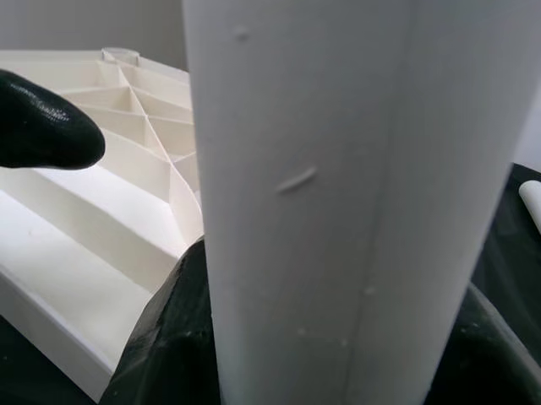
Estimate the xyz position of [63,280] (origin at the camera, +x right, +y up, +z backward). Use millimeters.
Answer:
(-110, -45, -181)

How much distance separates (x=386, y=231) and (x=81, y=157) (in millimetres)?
84

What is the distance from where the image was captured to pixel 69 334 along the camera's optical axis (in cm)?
14.8

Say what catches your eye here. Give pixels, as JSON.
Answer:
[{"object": "leg", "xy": [339, 210]}]

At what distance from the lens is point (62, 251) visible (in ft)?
0.668

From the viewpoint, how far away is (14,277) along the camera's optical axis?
0.553 feet

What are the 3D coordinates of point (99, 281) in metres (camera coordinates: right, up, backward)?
(-0.094, -0.046, -0.187)

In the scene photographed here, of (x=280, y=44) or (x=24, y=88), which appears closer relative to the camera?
(x=280, y=44)

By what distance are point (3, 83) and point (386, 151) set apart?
0.102m

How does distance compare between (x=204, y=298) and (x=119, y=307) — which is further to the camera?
(x=119, y=307)

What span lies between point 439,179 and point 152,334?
5.1 centimetres

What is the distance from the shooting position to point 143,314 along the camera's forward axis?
0.066 metres

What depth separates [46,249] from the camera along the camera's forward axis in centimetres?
20.2

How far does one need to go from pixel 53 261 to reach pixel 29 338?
0.142 ft

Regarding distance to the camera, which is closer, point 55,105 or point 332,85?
point 332,85

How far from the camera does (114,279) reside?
0.191m

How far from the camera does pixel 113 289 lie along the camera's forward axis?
0.184 metres

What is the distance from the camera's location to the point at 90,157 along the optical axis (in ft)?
0.315
